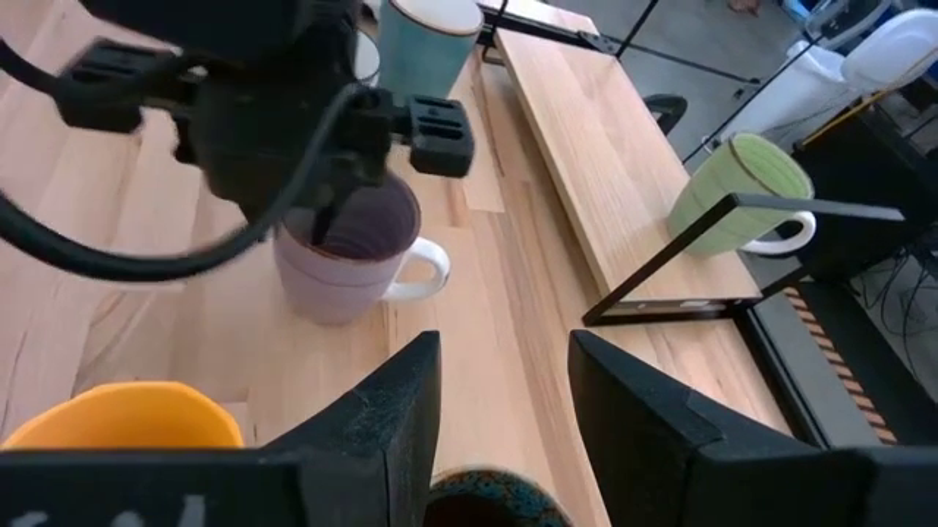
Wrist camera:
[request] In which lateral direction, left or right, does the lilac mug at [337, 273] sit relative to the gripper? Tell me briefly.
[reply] From what I can see, left.
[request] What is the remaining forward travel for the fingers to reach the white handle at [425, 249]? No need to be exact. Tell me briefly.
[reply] 0.19 metres forward.
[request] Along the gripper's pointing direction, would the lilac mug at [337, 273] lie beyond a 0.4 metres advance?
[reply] no
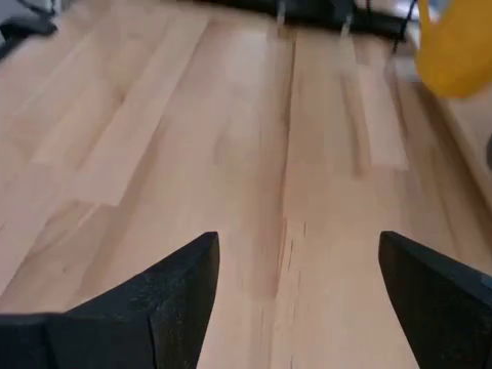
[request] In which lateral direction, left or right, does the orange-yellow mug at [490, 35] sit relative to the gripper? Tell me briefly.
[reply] From what I can see, right.
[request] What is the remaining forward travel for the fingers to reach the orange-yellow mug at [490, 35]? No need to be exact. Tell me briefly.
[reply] 0.18 metres forward.
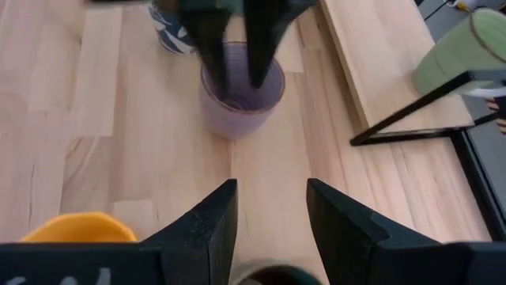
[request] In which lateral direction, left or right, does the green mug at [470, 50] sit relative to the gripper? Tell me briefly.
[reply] From what I can see, right.
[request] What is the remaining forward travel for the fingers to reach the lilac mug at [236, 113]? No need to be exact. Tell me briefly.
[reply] 0.15 metres forward.
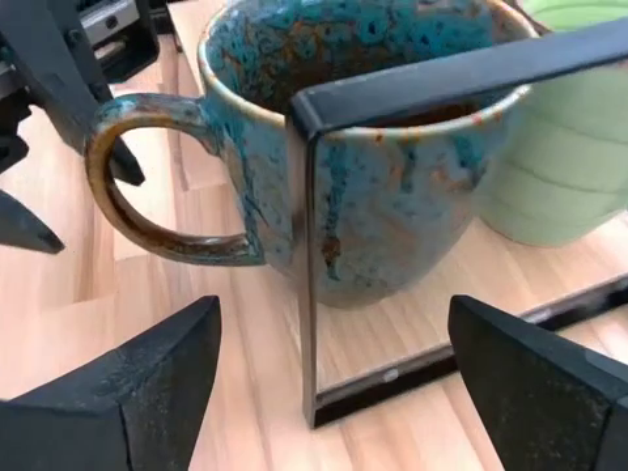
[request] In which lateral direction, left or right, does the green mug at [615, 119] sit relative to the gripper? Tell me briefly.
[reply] From what I can see, right.
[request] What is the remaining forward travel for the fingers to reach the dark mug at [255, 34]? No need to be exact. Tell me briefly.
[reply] 0.07 metres forward.
